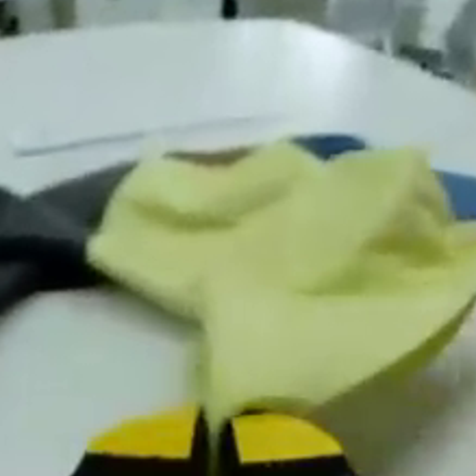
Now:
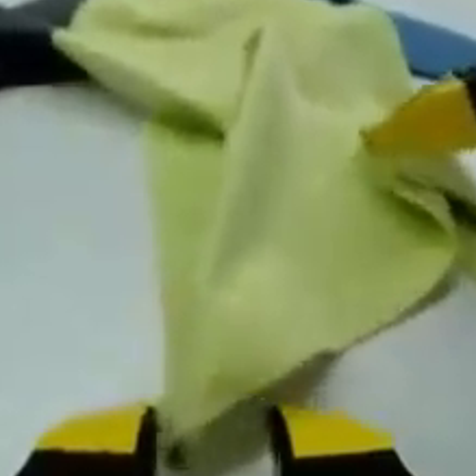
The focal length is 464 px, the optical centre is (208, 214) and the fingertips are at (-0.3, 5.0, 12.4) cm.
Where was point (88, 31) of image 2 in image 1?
[120, 229]
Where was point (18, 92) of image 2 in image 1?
[53, 298]
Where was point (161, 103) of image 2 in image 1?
[199, 313]
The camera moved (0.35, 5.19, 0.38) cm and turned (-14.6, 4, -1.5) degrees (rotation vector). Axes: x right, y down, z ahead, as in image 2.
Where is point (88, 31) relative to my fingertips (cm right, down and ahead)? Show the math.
In image 1: (120, 229)
Lens distortion: too large to triangulate
Depth ≈ 28.0 cm
Right of the camera ≈ -7.9 cm
Down from the camera ≈ -12.0 cm
From the fingertips = (right, down, depth) − fingertips = (-7.9, -12.0, 28.0) − (-0.3, 5.0, 12.4) = (-7.6, -17.0, 15.6) cm
Between the fingers? no
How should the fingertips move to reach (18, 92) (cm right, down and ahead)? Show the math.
In image 1: (53, 298)
Lens distortion: too large to triangulate
Depth ≈ 23.8 cm
Right of the camera ≈ -10.7 cm
Down from the camera ≈ -6.8 cm
From the fingertips = (right, down, depth) − fingertips = (-10.7, -6.8, 23.8) − (-0.3, 5.0, 12.4) = (-10.4, -11.8, 11.4) cm
Between the fingers? no
